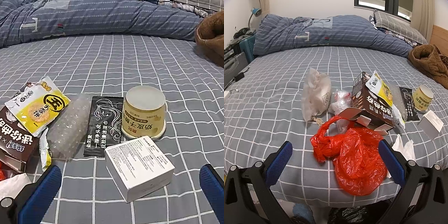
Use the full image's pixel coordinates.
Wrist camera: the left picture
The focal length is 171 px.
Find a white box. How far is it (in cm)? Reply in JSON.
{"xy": [139, 169], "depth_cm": 20.2}
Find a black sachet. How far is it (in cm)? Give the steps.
Location: (103, 125)
Endpoints: (87, 124), (121, 129)
Size in pixels = √((121 - 87)² + (129 - 124)²) = 34 px
Actual size ≈ 5.9 cm
Distance = focal length · actual size / size in pixels = 171 · 5.9 / 34 = 29.7 cm
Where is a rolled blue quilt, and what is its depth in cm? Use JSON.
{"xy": [84, 14], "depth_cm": 72.0}
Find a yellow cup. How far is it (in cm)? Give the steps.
Location: (145, 112)
Endpoints: (122, 112), (166, 113)
Size in pixels = √((166 - 122)² + (113 - 112)²) = 44 px
Actual size ≈ 7.2 cm
Distance = focal length · actual size / size in pixels = 171 · 7.2 / 44 = 28.0 cm
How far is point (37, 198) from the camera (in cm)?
7.3
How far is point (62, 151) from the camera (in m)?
0.235
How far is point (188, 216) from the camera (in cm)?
19.4
